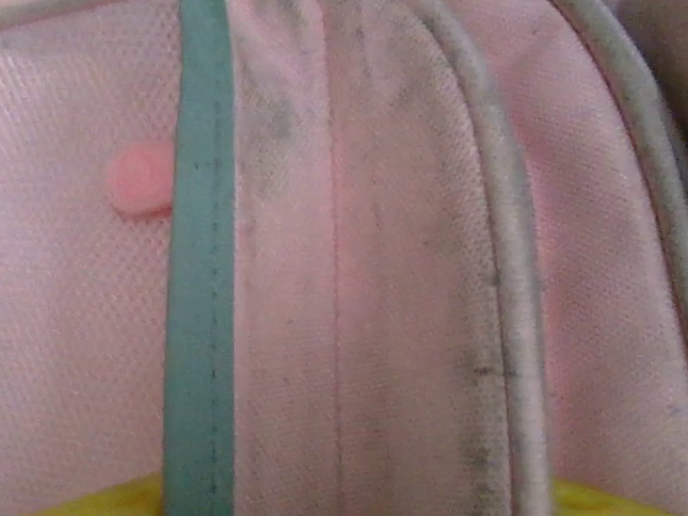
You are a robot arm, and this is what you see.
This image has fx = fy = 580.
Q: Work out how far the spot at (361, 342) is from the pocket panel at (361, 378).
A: 0.005 m
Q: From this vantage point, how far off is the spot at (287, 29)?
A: 0.098 m
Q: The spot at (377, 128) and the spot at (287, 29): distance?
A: 0.025 m
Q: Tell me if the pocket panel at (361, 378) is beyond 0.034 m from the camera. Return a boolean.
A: true
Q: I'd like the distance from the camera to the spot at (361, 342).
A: 0.085 m
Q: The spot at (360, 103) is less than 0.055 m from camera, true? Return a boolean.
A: false
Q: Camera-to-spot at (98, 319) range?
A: 0.105 m
